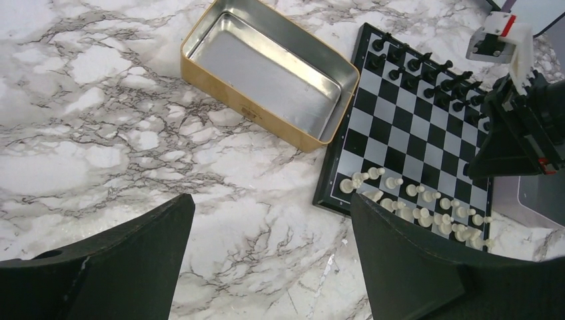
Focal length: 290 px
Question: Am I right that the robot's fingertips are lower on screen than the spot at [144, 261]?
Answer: No.

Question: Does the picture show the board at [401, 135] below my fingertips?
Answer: No.

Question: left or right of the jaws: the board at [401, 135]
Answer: From what I can see, right.

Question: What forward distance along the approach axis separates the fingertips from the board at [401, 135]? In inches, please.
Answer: Something like 8 inches.

